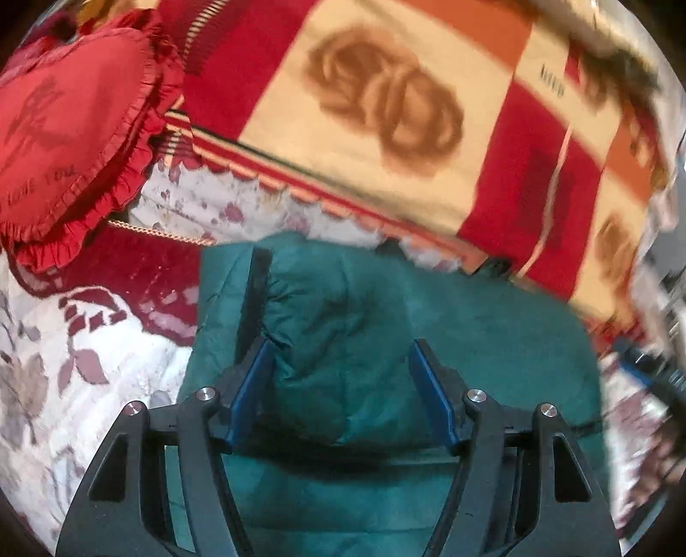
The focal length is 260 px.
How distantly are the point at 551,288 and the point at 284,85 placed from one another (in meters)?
0.47

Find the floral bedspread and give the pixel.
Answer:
(64,385)

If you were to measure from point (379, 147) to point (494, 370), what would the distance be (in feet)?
0.80

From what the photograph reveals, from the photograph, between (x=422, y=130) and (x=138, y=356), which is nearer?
(x=138, y=356)

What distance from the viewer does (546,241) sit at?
302 mm

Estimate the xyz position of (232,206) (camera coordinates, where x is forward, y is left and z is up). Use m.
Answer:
(0.274, 0.121, 0.084)

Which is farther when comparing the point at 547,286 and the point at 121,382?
the point at 547,286

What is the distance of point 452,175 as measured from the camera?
27.1cm

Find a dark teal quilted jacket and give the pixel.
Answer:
[471, 325]

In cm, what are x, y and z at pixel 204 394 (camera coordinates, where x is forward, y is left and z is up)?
(7.1, 4.3, -3.6)

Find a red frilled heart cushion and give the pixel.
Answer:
(64, 141)

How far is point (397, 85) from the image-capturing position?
23.8 cm

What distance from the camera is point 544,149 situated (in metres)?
0.26

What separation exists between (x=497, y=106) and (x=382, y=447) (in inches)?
15.21

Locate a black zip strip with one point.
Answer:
(253, 300)

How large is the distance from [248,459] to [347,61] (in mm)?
373

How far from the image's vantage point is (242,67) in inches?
8.41

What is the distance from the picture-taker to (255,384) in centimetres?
9.1

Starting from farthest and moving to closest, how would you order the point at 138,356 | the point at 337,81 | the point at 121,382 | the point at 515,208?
the point at 515,208 > the point at 337,81 > the point at 138,356 > the point at 121,382

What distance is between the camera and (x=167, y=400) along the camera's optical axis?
155 mm

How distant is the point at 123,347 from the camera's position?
0.17 meters
